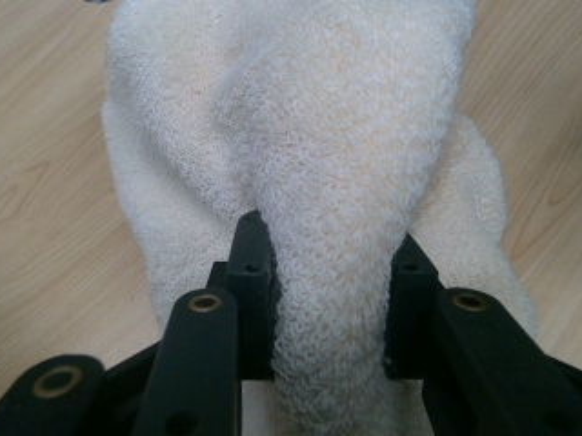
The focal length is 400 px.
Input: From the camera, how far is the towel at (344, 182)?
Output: Approx. 86 mm.
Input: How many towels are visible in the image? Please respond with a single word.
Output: One
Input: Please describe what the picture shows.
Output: A black two-fingered gripper is holding a fold of a white terry cloth towel above a light wood-grain surface.
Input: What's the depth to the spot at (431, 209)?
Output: Approx. 113 mm.
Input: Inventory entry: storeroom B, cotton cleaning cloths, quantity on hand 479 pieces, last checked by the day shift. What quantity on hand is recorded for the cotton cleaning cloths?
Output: The recorded quantity on hand is 479 pieces.
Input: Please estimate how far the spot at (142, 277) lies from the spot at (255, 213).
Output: Approx. 166 mm.
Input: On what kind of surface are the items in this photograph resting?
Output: A light wood-grain surface
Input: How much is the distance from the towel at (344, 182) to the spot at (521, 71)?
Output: Approx. 293 mm.
